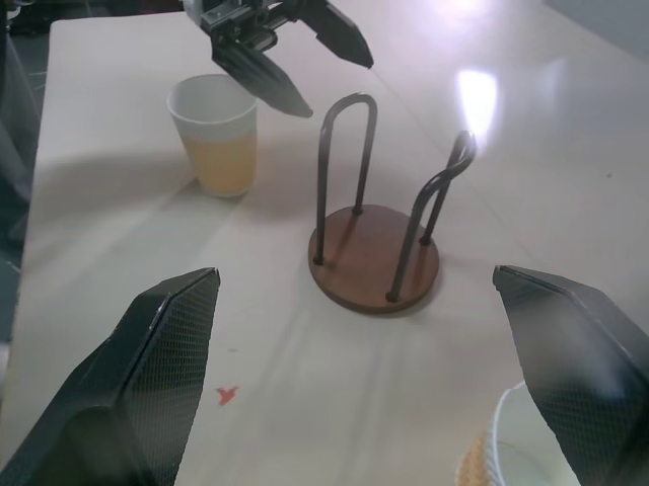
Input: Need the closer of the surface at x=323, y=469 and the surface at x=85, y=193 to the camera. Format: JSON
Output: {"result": "surface at x=323, y=469"}
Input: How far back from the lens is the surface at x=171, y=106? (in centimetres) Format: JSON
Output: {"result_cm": 31.1}
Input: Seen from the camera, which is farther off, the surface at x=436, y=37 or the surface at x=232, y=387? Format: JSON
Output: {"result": "surface at x=436, y=37"}
